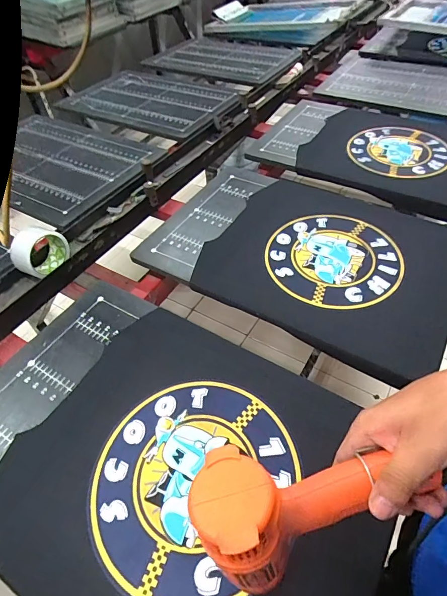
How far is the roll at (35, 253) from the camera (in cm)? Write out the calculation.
Edges: (8, 252), (70, 252)
True size ~ 12.2 cm
Size in pixels = 70 - 8 = 62 px
Focal length ~ 360 px
Depth = focal length * true size / size in pixels = 360 * 12.2 / 62 = 70.8 cm
